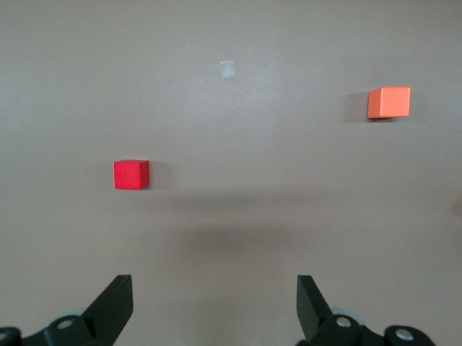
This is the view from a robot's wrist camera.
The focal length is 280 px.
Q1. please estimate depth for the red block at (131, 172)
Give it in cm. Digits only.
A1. 48.9

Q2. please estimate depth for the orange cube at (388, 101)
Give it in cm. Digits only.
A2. 46.7

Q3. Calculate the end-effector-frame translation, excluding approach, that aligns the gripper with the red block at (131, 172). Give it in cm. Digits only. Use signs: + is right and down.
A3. (-16.9, -4.0)

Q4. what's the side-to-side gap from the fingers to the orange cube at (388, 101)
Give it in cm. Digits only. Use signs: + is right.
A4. 27.1

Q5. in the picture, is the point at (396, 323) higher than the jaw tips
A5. no

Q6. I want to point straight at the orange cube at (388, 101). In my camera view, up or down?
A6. up

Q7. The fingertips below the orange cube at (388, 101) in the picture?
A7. yes

